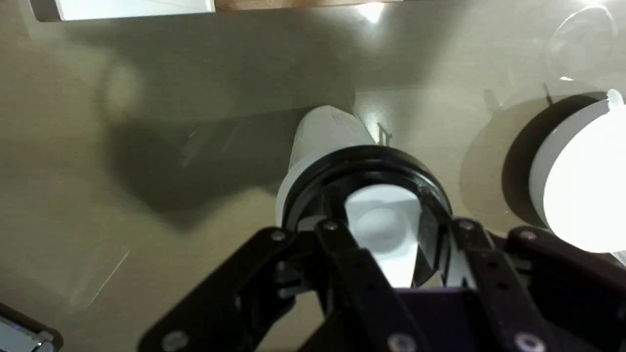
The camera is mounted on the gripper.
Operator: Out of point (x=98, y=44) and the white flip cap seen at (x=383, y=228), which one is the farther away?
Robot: Point (x=98, y=44) is more distant.
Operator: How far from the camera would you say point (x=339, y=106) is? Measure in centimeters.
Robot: The camera is 37.8 centimeters from point (x=339, y=106).
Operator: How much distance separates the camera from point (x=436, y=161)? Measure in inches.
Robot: It's roughly 16.0 inches from the lens.
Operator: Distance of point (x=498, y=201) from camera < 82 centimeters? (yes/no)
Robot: yes
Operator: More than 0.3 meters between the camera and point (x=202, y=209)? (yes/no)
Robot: yes
